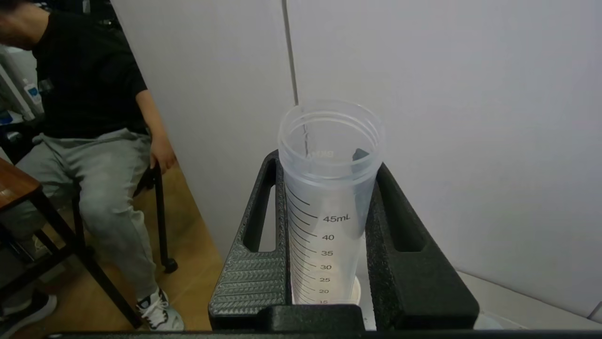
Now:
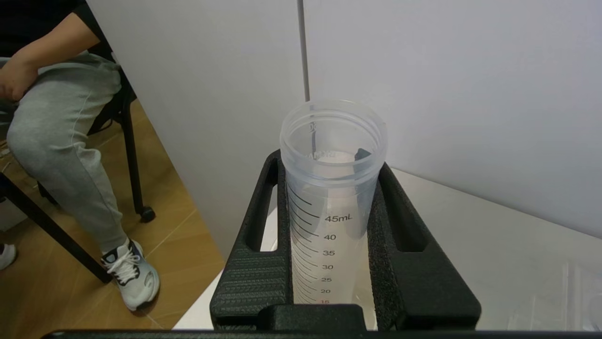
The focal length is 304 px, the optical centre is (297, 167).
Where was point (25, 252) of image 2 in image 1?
[64, 302]
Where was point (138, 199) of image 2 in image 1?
[164, 252]
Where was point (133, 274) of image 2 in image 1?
[163, 318]
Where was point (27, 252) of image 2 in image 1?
[65, 302]
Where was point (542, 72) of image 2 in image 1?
[423, 189]
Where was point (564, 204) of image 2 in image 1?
[454, 255]
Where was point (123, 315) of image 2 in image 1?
out of view
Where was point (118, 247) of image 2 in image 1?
[151, 295]
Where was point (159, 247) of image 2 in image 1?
[182, 295]
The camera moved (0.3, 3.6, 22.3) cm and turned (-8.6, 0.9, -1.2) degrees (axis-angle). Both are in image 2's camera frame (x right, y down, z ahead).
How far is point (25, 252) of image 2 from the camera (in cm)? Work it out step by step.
In image 1: (64, 302)
Lens distortion: small
With the camera's turn undone = (64, 302) rotated by (8.6, -0.9, 1.2) degrees = (66, 247)
Disparity in x = 66 − 25 = 41 px
Pixels from centre = 66 − 297 = -231 px
Depth = (focal length × move right − pixels from centre × move ahead) ÷ disparity = (304 × 0.3 − (-231) × 22.3) ÷ 41 = (91.2 − (-5151.3)) ÷ 41 = 5242.5 ÷ 41 = 127.9 cm
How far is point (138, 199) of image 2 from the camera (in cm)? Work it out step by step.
In image 1: (164, 252)
Lens distortion: small
With the camera's turn undone = (164, 252) rotated by (8.6, -0.9, 1.2) degrees = (161, 202)
Disparity in x = 161 − 138 = 23 px
Pixels from centre = 161 − 297 = -136 px
Depth = (focal length × move right − pixels from centre × move ahead) ÷ disparity = (304 × 0.3 − (-136) × 22.3) ÷ 23 = (91.2 − (-3032.8)) ÷ 23 = 3124 ÷ 23 = 135.8 cm
